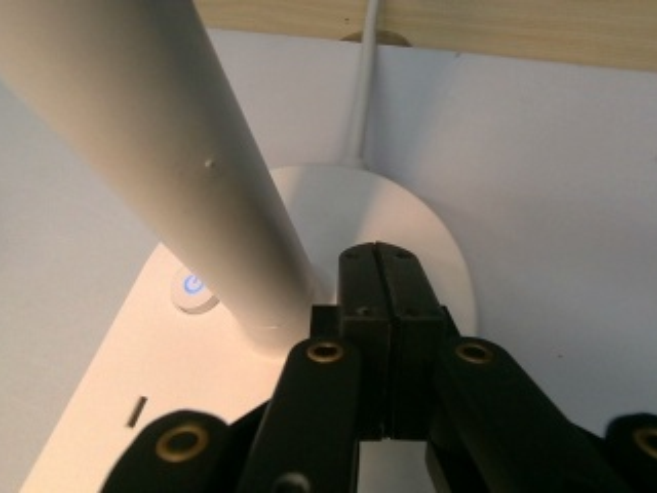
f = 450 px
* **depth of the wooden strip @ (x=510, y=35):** 0.226 metres
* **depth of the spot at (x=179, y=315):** 0.128 metres
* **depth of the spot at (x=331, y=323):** 0.084 metres
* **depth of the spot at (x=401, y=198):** 0.137 metres
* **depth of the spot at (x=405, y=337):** 0.071 metres
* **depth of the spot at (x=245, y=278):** 0.086 metres
